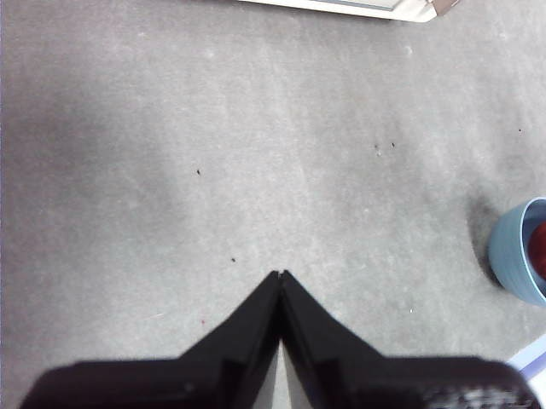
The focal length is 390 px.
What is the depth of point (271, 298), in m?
0.107
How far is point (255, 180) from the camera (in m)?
0.323
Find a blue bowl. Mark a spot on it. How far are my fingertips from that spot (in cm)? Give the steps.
Where the fingertips would meet: at (282, 298), depth ≈ 12.3 cm
Blue bowl: at (514, 227), depth ≈ 39.4 cm
Ahead = object depth − fingertip depth = 39.4 − 12.3 = 27.1 cm
Right of the fingertips ≈ 23.7 cm
Down from the fingertips ≈ -0.7 cm
Straight-line distance = √(ahead² + right² + down²) = √(27.1² + 23.7² + (-0.7)²) = 36.0 cm
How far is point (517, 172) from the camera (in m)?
0.507
